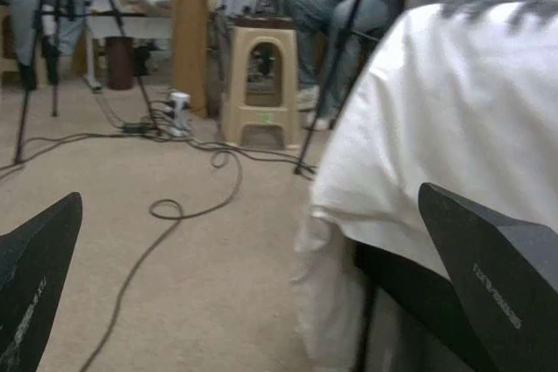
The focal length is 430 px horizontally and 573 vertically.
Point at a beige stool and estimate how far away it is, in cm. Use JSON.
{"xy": [254, 31], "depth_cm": 187.4}
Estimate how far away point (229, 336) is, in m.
0.91
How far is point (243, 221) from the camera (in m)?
1.32
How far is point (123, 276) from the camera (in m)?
1.07
